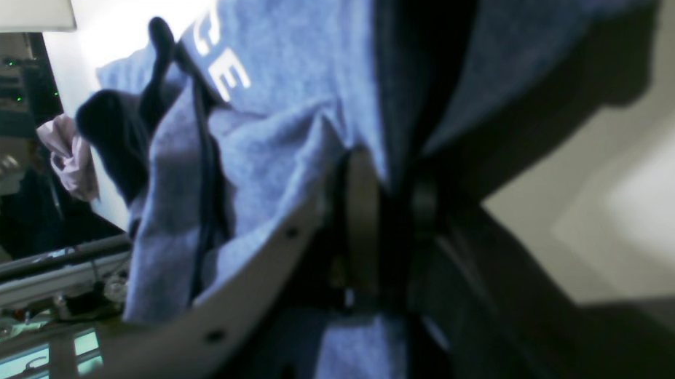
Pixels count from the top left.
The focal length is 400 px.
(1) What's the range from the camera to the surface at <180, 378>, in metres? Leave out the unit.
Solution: 0.053
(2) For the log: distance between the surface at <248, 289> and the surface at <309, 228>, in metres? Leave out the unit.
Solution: 0.021
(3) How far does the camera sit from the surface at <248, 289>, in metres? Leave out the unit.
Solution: 0.072
